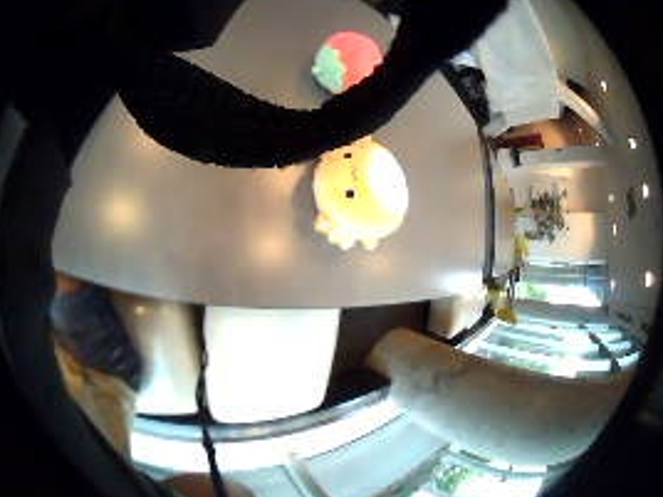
Input: Identify the one closer to the camera: the spot at pixel <458, 179> or the spot at pixel <199, 218>.
Output: spot at pixel <199, 218>
Input: Identify the one closer to the camera: the spot at pixel <181, 290> or the spot at pixel <406, 174>.
Output: spot at pixel <181, 290>
Input: Identify the one closer to the camera: the spot at pixel <330, 95> or the spot at pixel <171, 194>.
Output: spot at pixel <171, 194>
Input: depth of the spot at pixel <258, 248>
[cm] Round it. Digits only.
Output: 23
Input: Quick check: how far is the spot at pixel <458, 179> from the spot at pixel <406, 174>? [cm] Round it. Digits only.
Output: 25
